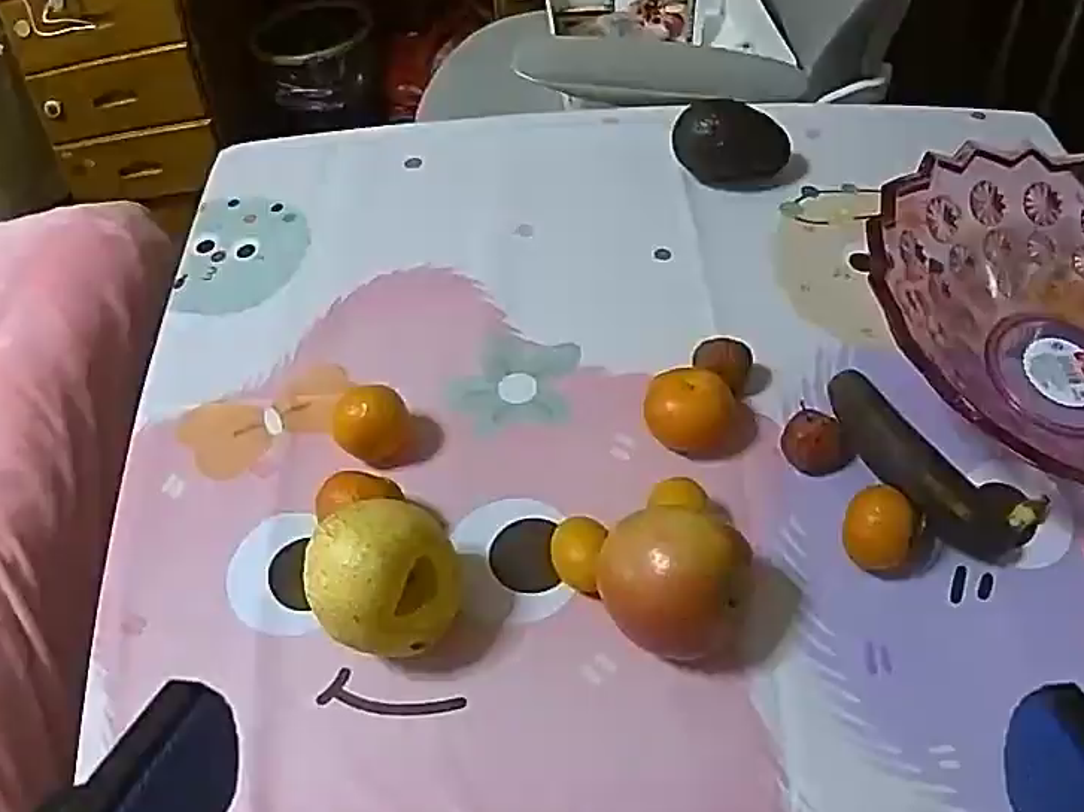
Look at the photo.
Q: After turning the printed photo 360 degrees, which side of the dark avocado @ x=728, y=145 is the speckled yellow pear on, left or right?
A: Left
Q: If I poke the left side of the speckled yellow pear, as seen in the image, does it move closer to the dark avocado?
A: Yes
